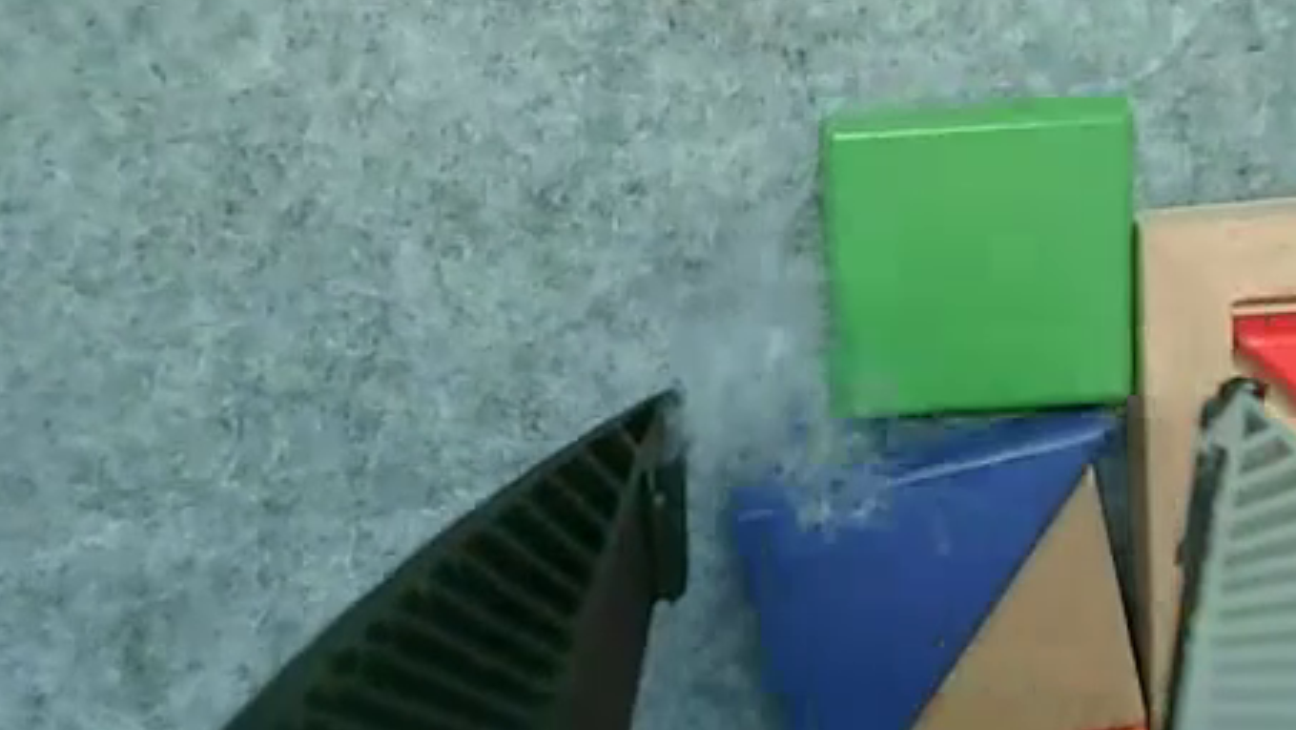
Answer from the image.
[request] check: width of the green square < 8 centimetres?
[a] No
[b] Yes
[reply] b
